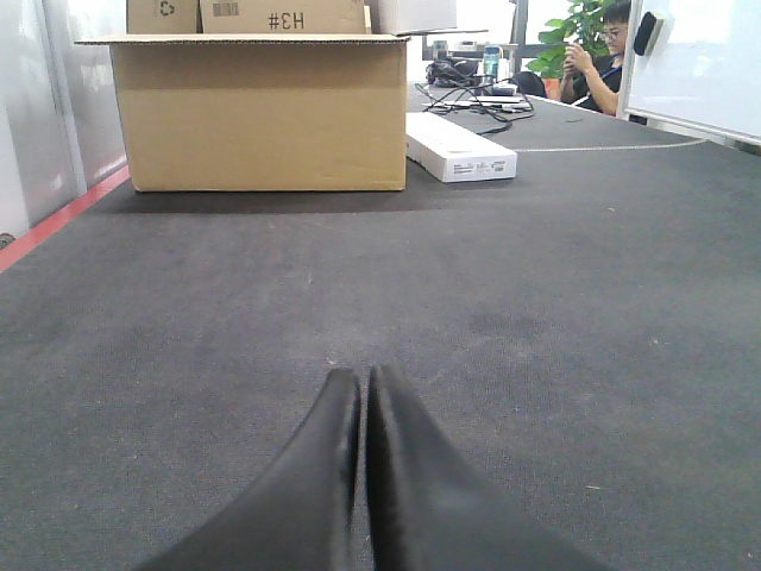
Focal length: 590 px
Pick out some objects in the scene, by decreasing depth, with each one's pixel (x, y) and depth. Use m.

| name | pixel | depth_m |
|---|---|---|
| black whiteboard eraser | [642, 41] | 1.640 |
| whiteboard | [702, 71] | 1.428 |
| white flat box | [451, 152] | 1.058 |
| brown cardboard box | [211, 112] | 0.917 |

